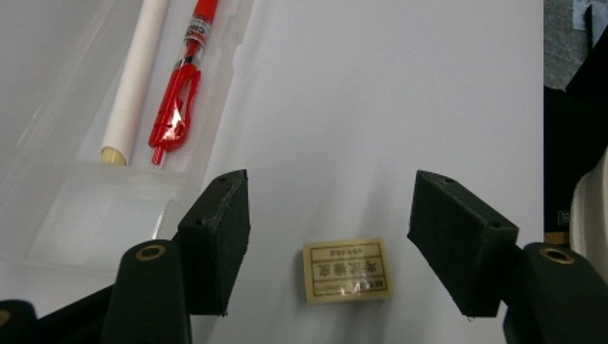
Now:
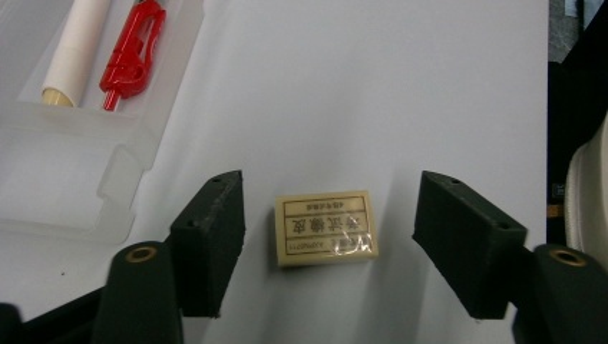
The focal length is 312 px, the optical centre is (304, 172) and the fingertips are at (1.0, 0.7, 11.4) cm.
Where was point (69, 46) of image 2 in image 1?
[122, 109]
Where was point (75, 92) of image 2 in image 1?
[127, 149]
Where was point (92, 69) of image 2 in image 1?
[139, 128]
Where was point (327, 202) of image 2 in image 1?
[348, 248]
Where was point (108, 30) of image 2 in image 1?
[151, 92]
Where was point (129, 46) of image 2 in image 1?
[172, 106]
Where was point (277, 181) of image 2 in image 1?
[303, 227]
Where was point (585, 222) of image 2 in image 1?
[589, 251]
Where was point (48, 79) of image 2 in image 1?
[105, 139]
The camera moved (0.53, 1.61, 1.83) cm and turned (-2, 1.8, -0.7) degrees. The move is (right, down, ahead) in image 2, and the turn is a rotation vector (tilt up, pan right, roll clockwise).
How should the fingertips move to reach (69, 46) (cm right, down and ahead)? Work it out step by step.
Same point in image 1: (122, 109)
Lens distortion: small
With the camera's turn undone = (122, 109) rotated by (2, -1.8, 0.7) degrees = (108, 94)
Disparity in y = 94 - 46 = 48 px
Pixels from centre = 94 - 172 = -78 px
Depth = (focal length × move down - pixels from centre × move ahead) / disparity = (312 × 1.61 - (-78) × 1.83) / 48 = (502.32 - (-142.74)) / 48 = 645.06 / 48 = 13.4 cm
Right of the camera = (x - centre x) × depth / focal length = (69 - 304) × 13.4 / 312 = -10.1 cm
Down from the camera = (y - centre y) × depth / focal length = (46 - 172) × 13.4 / 312 = -5.4 cm
From the fingertips = (right, down, depth) - fingertips = (-10.1, -5.4, 13.4) - (1.0, 0.7, 11.4) = (-11.1, -6.1, 2.0) cm
Would the fingertips close on that exact spot? no
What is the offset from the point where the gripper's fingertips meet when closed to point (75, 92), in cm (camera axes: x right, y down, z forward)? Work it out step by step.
Same point in image 1: (127, 149)
Lens distortion: small
With the camera's turn undone = (127, 149) rotated by (2, -1.8, 0.7) degrees = (114, 135)
Disparity in y = 135 - 92 = 43 px
Pixels from centre = 135 - 172 = -37 px
Depth = (focal length × move down - pixels from centre × move ahead) / disparity = (312 × 1.61 - (-37) × 1.83) / 43 = (502.32 - (-67.71)) / 43 = 570.03 / 43 = 13.3 cm
Right of the camera = (x - centre x) × depth / focal length = (75 - 304) × 13.3 / 312 = -9.8 cm
Down from the camera = (y - centre y) × depth / focal length = (92 - 172) × 13.3 / 312 = -3.4 cm
From the fingertips = (right, down, depth) - fingertips = (-9.8, -3.4, 13.3) - (1.0, 0.7, 11.4) = (-10.8, -4.1, 1.9) cm
Would the fingertips close on that exact spot? no
